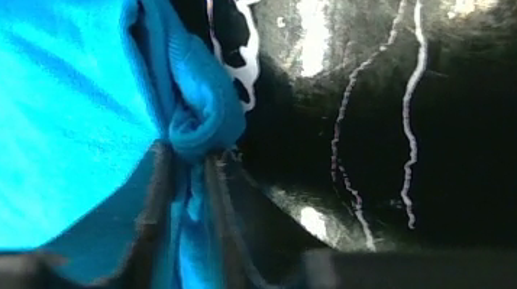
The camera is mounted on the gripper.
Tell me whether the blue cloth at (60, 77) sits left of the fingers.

Yes

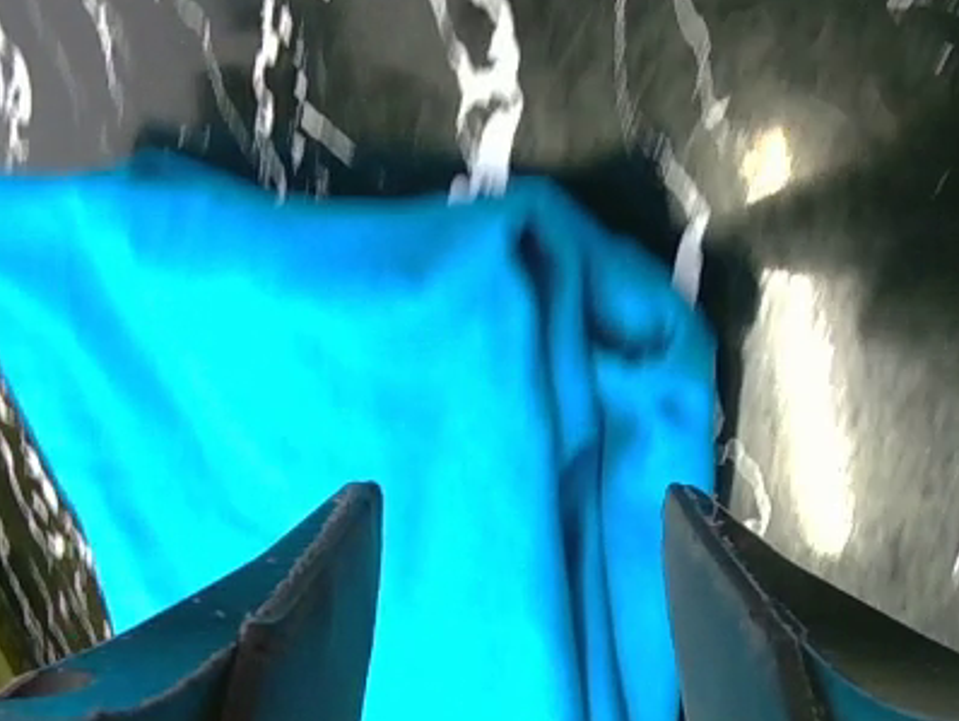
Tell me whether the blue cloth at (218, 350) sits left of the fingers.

Yes

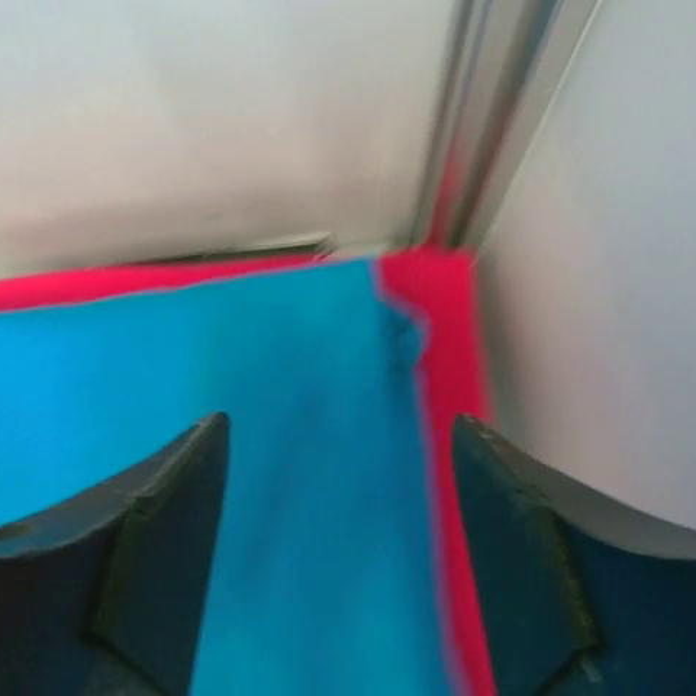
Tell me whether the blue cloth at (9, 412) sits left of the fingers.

Yes

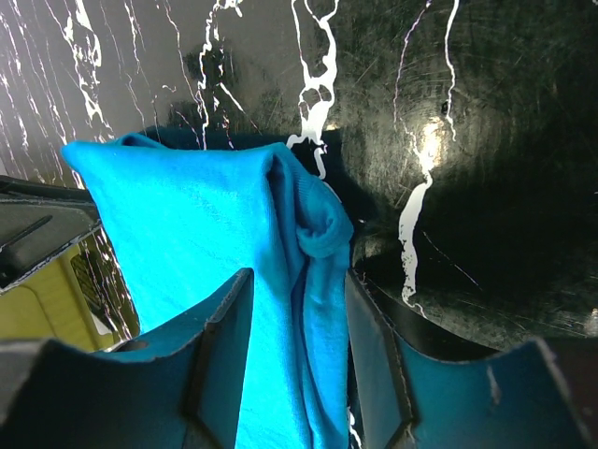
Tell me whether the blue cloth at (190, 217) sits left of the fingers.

Yes

